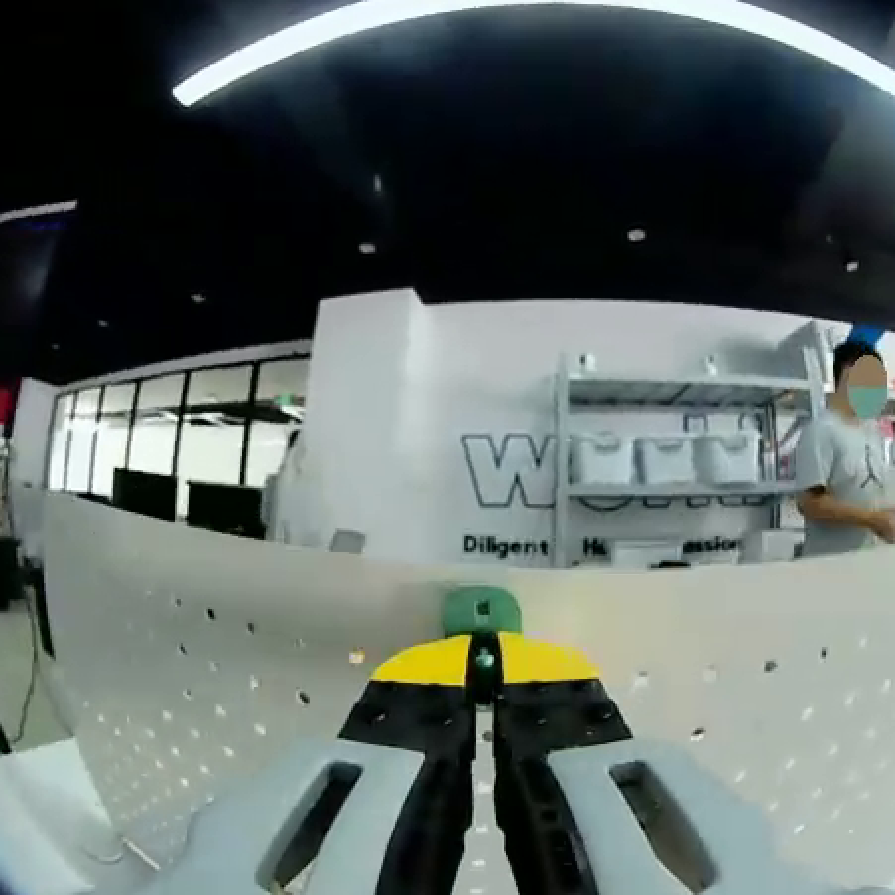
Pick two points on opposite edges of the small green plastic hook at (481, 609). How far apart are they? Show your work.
True span ≈ 2.5 cm
Edge pixels: (440, 612), (518, 607)
Apparent span = √((518 - 440)² + (612 - 607)²) = 78 px
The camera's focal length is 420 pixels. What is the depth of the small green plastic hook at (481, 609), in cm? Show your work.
Depth = focal length · true span / apparent span = 420 · 2.5 / 78 = 13.5 cm
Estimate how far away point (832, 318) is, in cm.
241.4
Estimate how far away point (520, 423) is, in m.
2.675
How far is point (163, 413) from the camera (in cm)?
378.3
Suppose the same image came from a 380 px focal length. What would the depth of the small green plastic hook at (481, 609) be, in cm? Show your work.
Depth = focal length · true span / apparent span = 380 · 2.5 / 78 = 12.2 cm
